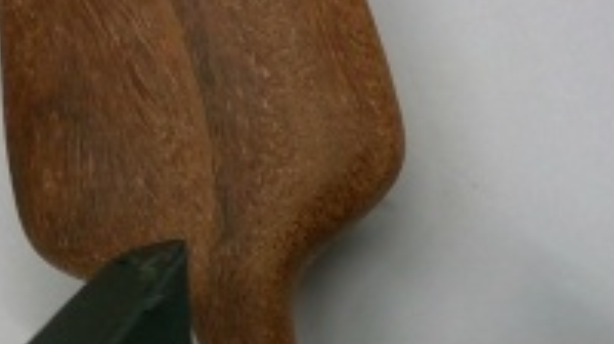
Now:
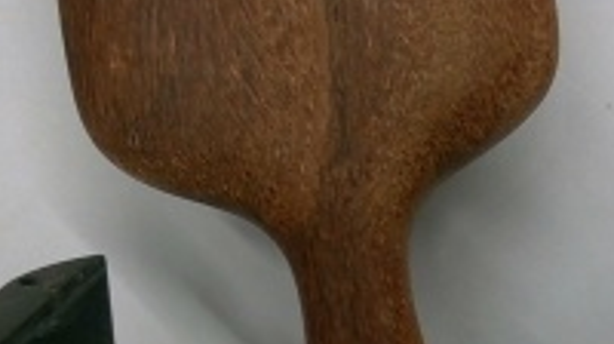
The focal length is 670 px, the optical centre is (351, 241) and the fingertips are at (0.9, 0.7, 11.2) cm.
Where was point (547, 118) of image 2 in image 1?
[420, 200]
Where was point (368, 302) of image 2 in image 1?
out of view
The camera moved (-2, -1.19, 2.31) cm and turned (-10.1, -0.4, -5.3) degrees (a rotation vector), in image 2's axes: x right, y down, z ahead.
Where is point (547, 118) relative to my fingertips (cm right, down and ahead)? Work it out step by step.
Match in image 1: (420, 200)
Lens distortion: small
Without the rotation = (420, 200) rotated by (10.1, 0.4, 5.3) degrees = (436, 86)
Shift in x = 436 - 547 = -111 px
Pixels from centre = 436 - 351 = 85 px
Depth = (focal length · move right - pixels from centre · move ahead) / shift = (670 · (-2) - 85 · 2.31) / (-111) = (-1340 - 196.35) / (-111) = -1536.35 / (-111) = 13.8 cm
Right of the camera = (x - centre x) · depth / focal length = (547 - 351) · 13.8 / 670 = 4.0 cm
Down from the camera = (y - centre y) · depth / focal length = (118 - 241) · 13.8 / 670 = -2.5 cm
From the fingertips = (right, down, depth) - fingertips = (4.0, -2.5, 13.8) - (0.9, 0.7, 11.2) = (3.1, -3.2, 2.6) cm
Between the fingers? no
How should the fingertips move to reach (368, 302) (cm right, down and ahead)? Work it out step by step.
Match in image 1: out of view, so can't triangulate
Estimated depth ≈ 9.9 cm
Right of the camera = (x - centre x) · depth / focal length = (368 - 351) · 9.9 / 670 = 0.3 cm
Down from the camera = (y - centre y) · depth / focal length = (302 - 241) · 9.9 / 670 = 0.9 cm
From the fingertips = (right, down, depth) - fingertips = (0.3, 0.9, 9.9) - (0.9, 0.7, 11.2) = (-0.6, 0.2, -1.3) cm
Between the fingers? yes
